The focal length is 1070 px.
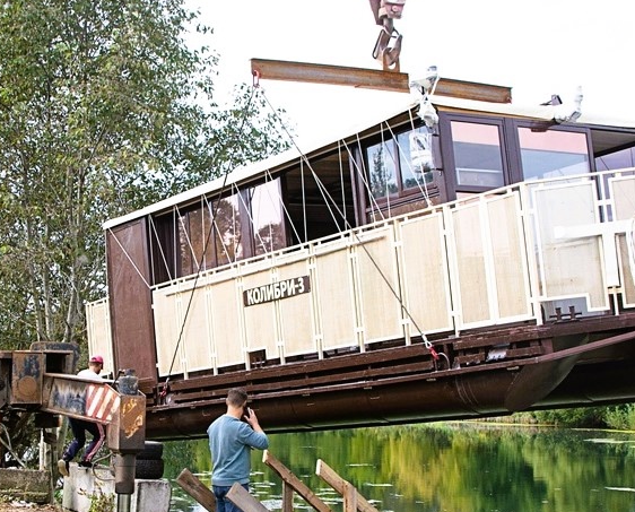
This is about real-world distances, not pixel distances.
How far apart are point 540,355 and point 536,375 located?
21 centimetres

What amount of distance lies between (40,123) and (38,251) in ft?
8.64

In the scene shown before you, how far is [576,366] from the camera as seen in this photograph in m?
10.2

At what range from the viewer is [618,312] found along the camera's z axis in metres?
9.60

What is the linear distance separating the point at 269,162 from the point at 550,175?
141 inches

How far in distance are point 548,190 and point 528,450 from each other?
44051 millimetres

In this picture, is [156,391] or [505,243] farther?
[156,391]

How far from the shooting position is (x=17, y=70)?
21571 millimetres

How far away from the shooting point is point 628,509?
3322 centimetres

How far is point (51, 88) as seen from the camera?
72.2 ft

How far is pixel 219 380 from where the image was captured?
1307 cm

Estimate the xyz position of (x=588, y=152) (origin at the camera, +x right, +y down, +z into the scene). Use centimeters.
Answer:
(289, -111, 1143)

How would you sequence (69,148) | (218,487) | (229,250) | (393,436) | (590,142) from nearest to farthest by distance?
1. (218,487)
2. (590,142)
3. (229,250)
4. (69,148)
5. (393,436)

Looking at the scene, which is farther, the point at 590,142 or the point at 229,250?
the point at 229,250

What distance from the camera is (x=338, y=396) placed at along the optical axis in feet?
37.3

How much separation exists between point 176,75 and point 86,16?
2.24 meters

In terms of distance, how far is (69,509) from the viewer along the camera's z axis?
571 inches

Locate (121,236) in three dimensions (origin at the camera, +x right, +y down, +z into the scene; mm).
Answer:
(-2903, -283, 15778)

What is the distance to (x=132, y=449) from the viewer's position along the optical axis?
304 inches

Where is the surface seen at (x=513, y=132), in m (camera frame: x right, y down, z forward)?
(2.00, -1.25, 10.91)

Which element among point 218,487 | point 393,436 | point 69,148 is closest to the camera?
point 218,487

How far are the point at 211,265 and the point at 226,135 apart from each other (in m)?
9.87
